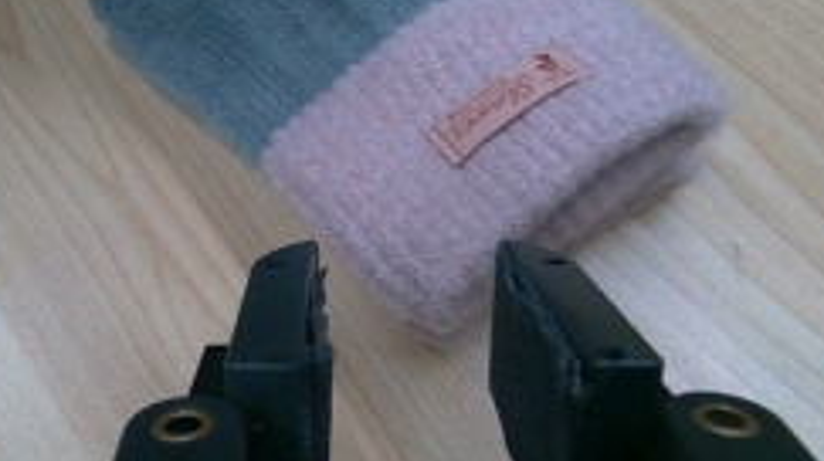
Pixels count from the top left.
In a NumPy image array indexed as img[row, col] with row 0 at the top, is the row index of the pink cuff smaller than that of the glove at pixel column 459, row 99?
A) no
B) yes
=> A
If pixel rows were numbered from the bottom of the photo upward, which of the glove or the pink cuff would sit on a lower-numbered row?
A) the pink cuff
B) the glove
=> A
